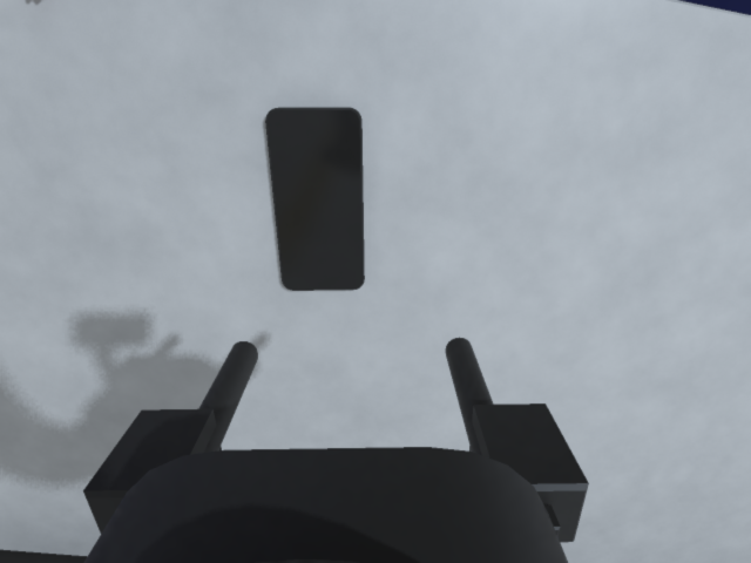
### Left or right: which way must the jaws travel to line up with the phone?
Left

### Horizontal and vertical move so the jaws point at the point at <92, 38>?
Left by 20.2 centimetres, up by 12.2 centimetres

### Relative to the TCP, is the point at <722, 284> off to the right? Answer yes or no.
Yes

### What is the separation between the fingertips and the point at <305, 163>?
23.5 centimetres

### How far ahead of the fingertips, along the approach axis, is the phone?
22.8 centimetres

